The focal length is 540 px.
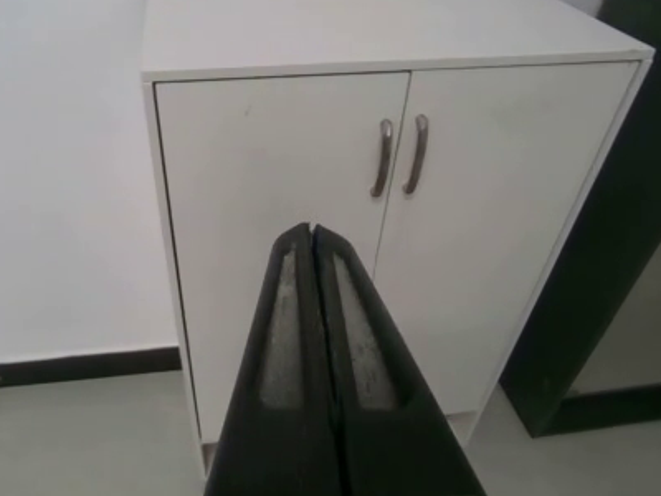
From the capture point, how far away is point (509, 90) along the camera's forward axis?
52.3 centimetres

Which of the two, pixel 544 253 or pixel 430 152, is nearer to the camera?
pixel 430 152

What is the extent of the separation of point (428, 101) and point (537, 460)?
0.764 meters

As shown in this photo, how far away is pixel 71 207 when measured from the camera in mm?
759

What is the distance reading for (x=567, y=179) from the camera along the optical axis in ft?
2.026

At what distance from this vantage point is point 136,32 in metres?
0.631

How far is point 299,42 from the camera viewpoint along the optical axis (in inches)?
19.24

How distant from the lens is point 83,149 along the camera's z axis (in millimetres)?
709

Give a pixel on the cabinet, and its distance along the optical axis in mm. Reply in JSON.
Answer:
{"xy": [384, 22], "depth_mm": 547}

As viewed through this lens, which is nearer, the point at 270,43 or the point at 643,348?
the point at 270,43

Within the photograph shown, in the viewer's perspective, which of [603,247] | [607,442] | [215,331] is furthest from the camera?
[607,442]

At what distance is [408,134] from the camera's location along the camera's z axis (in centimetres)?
52.6

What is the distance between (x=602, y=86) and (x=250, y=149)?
340 millimetres

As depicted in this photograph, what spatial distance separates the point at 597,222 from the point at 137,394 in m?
0.812

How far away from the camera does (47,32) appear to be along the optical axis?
61.0 centimetres

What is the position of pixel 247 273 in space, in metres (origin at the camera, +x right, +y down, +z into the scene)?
(-0.091, 0.028, 0.579)

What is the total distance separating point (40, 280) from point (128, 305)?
14.9cm

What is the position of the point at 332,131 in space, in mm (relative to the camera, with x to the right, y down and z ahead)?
(1, -105, 498)
